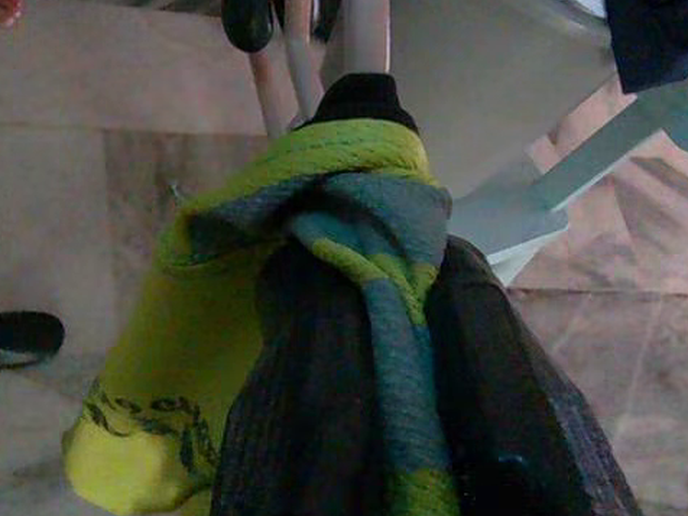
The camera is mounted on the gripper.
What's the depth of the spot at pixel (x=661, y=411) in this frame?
1042mm
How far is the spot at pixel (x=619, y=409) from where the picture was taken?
1012mm
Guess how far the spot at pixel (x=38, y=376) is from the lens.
715mm
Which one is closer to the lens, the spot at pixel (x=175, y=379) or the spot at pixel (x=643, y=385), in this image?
the spot at pixel (x=175, y=379)
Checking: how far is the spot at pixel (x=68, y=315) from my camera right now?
759mm
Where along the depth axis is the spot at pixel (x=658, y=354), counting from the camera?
1102mm
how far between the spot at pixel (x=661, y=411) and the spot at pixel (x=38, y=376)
994mm
